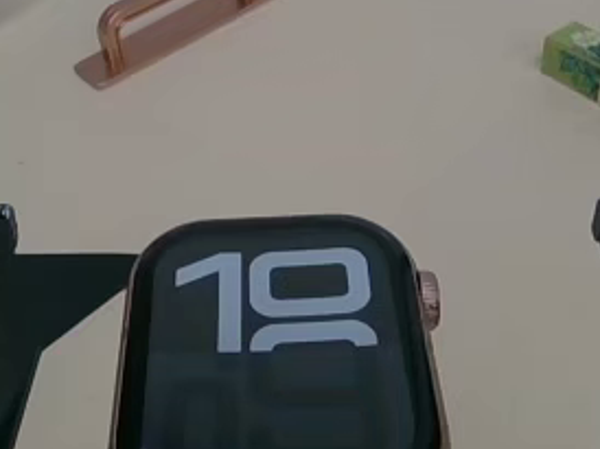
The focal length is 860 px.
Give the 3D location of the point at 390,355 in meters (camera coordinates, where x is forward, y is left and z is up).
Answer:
(0.101, -0.010, -0.015)

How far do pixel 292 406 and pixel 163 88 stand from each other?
365 millimetres

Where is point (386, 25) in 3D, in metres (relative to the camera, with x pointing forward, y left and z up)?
(0.471, -0.047, 0.109)

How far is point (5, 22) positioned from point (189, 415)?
1.513 feet

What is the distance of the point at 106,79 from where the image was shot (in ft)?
1.47

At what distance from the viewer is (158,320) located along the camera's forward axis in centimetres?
10.5

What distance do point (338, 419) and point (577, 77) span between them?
13.90 inches

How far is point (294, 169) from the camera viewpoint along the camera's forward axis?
393 millimetres

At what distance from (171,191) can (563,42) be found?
19.7 centimetres

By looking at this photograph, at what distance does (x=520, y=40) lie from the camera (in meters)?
0.45

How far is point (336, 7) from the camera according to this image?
48.7cm

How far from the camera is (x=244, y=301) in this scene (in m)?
0.11

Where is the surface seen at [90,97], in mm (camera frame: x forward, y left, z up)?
(442, 110, 67)

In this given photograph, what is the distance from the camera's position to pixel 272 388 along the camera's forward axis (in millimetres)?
98

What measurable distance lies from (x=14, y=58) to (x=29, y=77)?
0.02 metres

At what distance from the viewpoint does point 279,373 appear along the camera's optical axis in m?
0.10

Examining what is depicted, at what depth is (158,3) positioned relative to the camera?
17.74 inches
